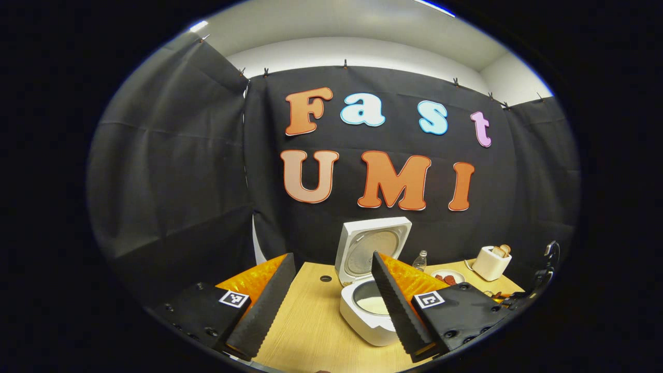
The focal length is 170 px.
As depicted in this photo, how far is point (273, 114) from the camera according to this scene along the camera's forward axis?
0.839 m

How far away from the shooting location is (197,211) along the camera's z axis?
19.62 inches

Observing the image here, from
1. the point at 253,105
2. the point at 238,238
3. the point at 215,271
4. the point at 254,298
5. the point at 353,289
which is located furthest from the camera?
the point at 253,105

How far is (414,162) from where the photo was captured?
741 mm

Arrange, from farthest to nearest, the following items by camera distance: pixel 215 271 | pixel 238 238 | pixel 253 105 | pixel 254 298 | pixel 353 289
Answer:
pixel 253 105 > pixel 238 238 > pixel 215 271 > pixel 353 289 > pixel 254 298

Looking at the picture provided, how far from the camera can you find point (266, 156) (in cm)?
90.5

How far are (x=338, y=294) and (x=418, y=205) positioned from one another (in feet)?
2.025

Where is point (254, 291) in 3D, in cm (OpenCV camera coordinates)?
(-5.0, 7.5, 7.8)

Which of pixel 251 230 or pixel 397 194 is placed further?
pixel 251 230

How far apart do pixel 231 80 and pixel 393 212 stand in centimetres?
126.3

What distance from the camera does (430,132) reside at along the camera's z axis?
71.2 centimetres

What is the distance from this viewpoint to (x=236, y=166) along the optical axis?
812 millimetres

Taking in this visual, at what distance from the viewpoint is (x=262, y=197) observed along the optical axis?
0.929 m

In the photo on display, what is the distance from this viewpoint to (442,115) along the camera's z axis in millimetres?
684

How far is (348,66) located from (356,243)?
106.1 cm

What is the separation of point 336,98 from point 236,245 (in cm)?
105.2

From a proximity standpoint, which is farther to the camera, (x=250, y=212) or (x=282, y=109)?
(x=250, y=212)

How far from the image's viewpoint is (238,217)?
78.4cm

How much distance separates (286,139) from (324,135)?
218 millimetres

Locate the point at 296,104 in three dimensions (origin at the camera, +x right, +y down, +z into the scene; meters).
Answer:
(-0.202, -0.544, 0.811)

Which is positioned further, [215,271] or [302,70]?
[302,70]

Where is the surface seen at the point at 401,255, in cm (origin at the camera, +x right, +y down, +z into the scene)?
(39.4, 42.3, 80.4)

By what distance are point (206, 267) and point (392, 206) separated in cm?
94.5
